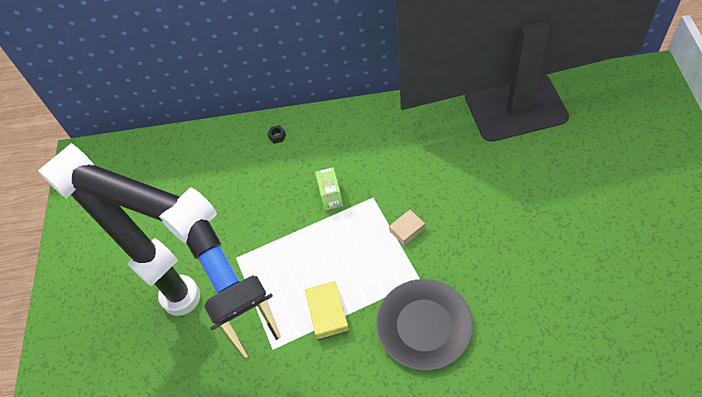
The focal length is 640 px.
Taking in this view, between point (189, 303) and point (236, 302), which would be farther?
point (189, 303)

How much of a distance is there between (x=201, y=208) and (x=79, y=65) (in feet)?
2.425

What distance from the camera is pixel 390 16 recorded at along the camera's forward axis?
154.0cm

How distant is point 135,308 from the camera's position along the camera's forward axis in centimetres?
140.3

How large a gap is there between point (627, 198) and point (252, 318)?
865mm

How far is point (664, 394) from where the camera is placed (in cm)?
120.4

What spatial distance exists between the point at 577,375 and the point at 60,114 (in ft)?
4.625

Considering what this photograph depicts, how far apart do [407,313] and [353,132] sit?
19.61 inches

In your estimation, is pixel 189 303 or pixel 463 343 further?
pixel 189 303

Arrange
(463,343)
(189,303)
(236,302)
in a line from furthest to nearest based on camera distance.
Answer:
1. (189,303)
2. (463,343)
3. (236,302)

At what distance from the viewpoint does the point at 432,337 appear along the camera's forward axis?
130.0 cm

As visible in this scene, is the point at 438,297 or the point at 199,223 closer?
the point at 199,223

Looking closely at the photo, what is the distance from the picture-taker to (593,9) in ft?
4.483

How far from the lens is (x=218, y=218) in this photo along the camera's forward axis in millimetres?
1506

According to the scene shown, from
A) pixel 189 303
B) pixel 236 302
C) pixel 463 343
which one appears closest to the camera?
pixel 236 302

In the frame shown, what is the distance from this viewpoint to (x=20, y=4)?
4.584ft

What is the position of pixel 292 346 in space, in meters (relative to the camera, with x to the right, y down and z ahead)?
(-0.120, 0.306, 1.323)

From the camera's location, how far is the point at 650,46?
1.726 metres

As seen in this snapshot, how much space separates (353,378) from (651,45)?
47.16 inches

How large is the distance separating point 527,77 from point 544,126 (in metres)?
0.148

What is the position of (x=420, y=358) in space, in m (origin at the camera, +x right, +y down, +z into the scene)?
(0.137, 0.318, 1.273)

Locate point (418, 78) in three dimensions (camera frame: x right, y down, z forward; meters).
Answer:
(0.149, -0.264, 1.419)

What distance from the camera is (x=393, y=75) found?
171.3 cm
